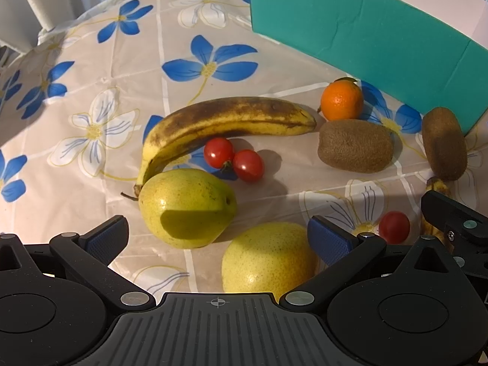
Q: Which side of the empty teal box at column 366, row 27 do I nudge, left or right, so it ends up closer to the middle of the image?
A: right
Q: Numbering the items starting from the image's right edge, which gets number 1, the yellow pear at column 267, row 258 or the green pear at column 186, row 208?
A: the yellow pear
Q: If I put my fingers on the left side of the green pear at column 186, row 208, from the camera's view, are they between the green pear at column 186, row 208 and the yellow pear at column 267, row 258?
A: no
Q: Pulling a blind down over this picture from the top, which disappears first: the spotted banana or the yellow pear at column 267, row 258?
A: the spotted banana
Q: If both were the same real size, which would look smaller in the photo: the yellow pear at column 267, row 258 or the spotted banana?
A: the spotted banana
